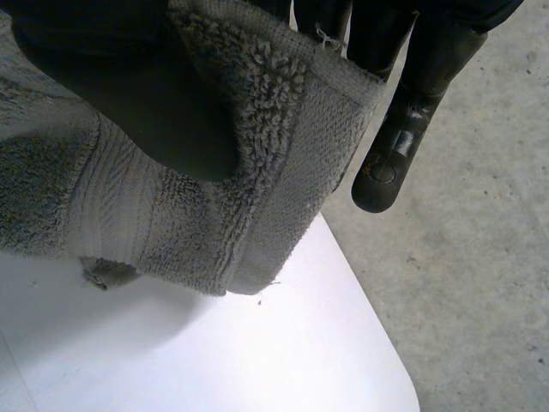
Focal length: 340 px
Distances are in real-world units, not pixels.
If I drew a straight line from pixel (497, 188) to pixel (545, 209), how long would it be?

Roughly 7.1 centimeters.

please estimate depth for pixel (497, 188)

Roughly 53.5 centimeters from the viewpoint.

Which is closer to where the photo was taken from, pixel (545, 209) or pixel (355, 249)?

Pixel (545, 209), by the look of it.

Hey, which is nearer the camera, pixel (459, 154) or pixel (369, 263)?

It looks like pixel (459, 154) is nearer.

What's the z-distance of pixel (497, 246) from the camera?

Roughly 54.7 centimeters.

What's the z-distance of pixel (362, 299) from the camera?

Its depth is about 61.6 centimeters.

